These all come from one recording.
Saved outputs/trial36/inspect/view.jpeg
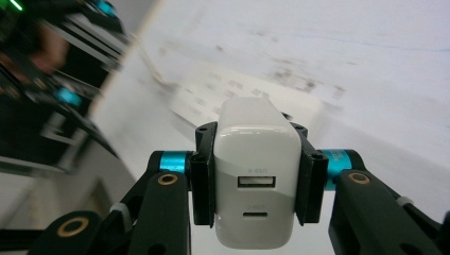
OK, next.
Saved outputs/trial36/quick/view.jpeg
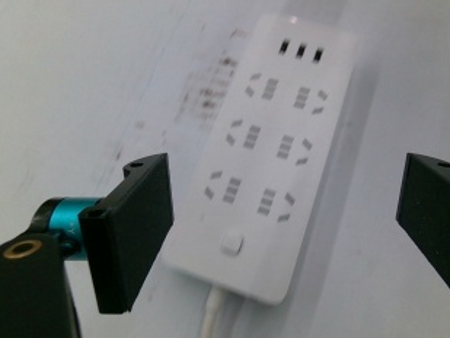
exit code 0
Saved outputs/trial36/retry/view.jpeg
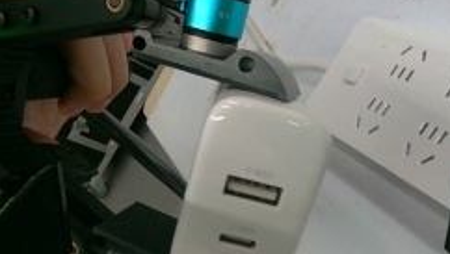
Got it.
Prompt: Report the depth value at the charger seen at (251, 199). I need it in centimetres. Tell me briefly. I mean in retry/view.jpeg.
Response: Maybe 7.2 centimetres.

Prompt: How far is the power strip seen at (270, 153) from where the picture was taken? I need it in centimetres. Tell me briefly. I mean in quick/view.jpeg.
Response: Somewhere near 22.3 centimetres.

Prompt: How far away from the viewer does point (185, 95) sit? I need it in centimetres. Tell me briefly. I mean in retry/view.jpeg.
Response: That's 53.2 centimetres.

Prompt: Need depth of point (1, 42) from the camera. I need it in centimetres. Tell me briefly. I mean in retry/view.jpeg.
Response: I'd estimate 9.6 centimetres.

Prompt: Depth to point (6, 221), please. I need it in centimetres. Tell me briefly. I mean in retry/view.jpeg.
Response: The depth is 8.1 centimetres.

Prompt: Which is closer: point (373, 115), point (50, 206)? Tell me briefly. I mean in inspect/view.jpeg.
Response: Point (373, 115) is nearer the lens.

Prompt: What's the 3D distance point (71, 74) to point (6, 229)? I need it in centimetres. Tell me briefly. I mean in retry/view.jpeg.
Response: About 9.5 centimetres.

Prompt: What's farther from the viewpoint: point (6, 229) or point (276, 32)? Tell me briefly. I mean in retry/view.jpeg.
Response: Point (276, 32) is further away.

